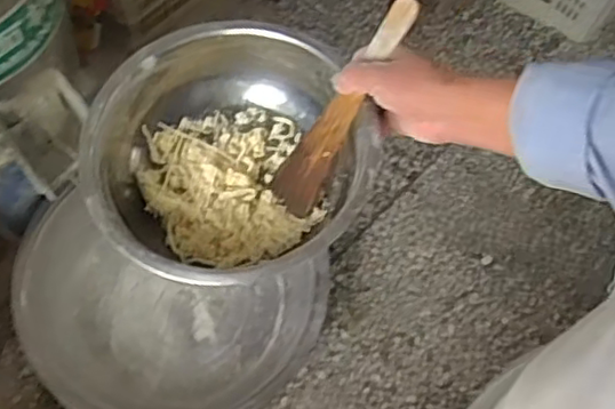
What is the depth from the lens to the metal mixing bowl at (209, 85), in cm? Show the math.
Opposite edges: (77, 153), (383, 153)
True size across the view ≈ 26.2 cm
Size in pixels = 383 − 77 = 306 px
Focal length ≈ 710 px
Distance = focal length × true size / size in pixels = 710 × 26.2 / 306 = 60.8 cm
